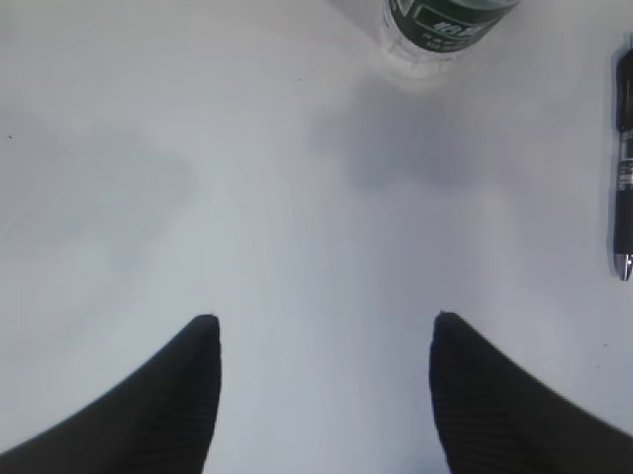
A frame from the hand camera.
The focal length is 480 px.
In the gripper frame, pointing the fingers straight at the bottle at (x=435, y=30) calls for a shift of 0.051 metres right and 0.074 metres up.
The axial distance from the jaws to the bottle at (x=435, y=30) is 0.140 metres.
